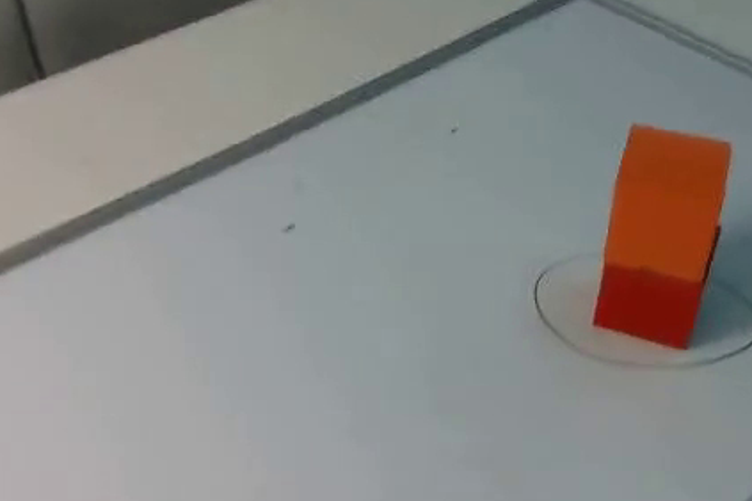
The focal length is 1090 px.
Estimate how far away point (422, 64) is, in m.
0.749
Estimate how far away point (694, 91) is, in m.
0.740
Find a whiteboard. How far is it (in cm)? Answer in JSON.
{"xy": [235, 423], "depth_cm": 51.3}
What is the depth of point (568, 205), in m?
0.643
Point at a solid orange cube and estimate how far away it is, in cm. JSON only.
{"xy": [669, 189], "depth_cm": 49.6}
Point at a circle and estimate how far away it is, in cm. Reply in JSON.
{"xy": [729, 326], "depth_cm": 57.4}
